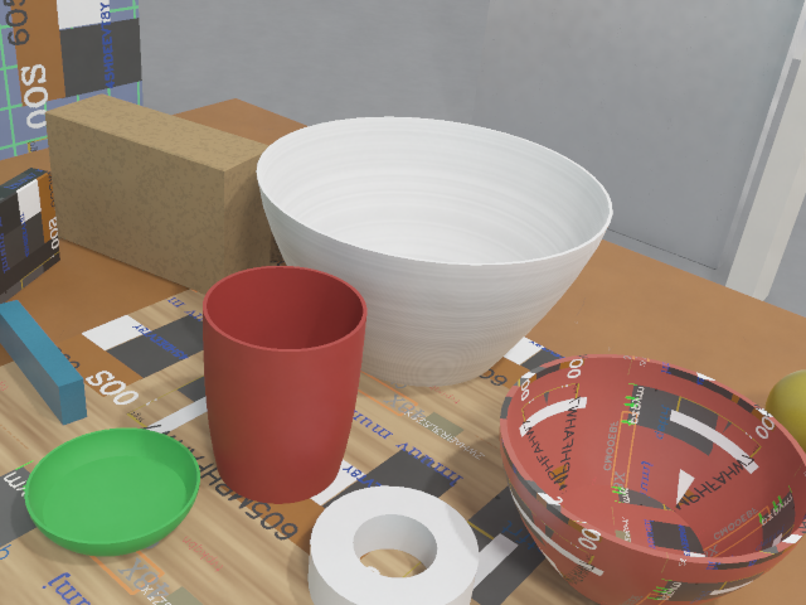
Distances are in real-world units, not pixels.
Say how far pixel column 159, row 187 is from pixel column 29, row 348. 121 millimetres
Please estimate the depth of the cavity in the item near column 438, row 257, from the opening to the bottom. 91 millimetres
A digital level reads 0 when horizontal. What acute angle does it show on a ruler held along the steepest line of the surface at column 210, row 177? 90 degrees
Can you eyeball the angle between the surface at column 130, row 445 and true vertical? 27 degrees
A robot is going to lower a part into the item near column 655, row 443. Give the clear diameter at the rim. 113 millimetres
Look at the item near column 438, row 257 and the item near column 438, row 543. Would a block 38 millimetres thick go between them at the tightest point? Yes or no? Yes
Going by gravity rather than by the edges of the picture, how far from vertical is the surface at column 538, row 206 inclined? 21 degrees
